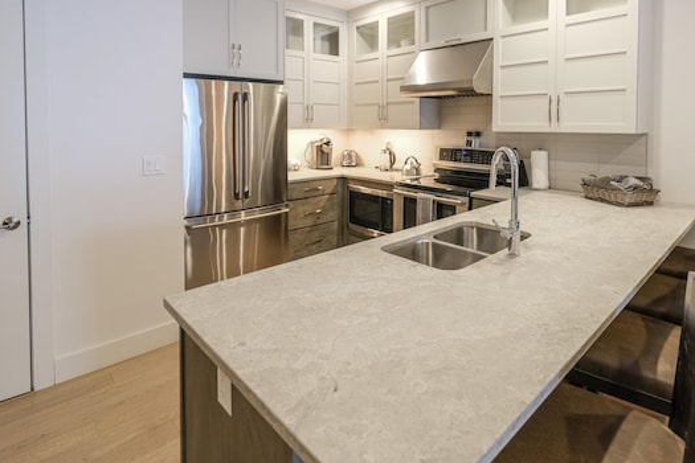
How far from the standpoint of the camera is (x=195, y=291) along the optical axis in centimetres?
146

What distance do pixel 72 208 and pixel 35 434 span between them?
1138 mm

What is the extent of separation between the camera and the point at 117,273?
288 centimetres

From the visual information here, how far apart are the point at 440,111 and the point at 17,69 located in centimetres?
315

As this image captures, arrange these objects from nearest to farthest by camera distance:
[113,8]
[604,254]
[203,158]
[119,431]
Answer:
1. [604,254]
2. [119,431]
3. [113,8]
4. [203,158]

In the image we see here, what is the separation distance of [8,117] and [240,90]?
4.83ft

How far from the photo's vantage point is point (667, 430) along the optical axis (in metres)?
1.13

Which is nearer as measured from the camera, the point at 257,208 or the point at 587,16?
the point at 587,16

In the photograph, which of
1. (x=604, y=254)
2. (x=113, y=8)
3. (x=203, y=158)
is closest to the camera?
(x=604, y=254)

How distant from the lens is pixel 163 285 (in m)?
3.10

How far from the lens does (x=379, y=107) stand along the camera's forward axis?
4486 millimetres

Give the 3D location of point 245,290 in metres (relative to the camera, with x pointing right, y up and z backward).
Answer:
(-0.31, -0.18, -1.46)

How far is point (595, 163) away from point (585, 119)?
1.41 feet

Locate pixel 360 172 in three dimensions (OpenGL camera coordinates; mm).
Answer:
(135, 583, -4672)

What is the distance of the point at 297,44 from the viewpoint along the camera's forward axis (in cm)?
444

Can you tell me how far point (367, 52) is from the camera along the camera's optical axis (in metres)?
4.66

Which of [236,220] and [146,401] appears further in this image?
[236,220]

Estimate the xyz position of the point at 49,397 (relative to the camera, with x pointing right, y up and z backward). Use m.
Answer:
(-1.55, -0.86, -2.54)

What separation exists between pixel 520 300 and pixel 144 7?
8.79 ft

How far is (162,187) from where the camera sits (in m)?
3.02

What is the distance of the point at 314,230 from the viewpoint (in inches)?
172

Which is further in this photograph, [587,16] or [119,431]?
[587,16]

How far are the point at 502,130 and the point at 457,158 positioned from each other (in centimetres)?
68
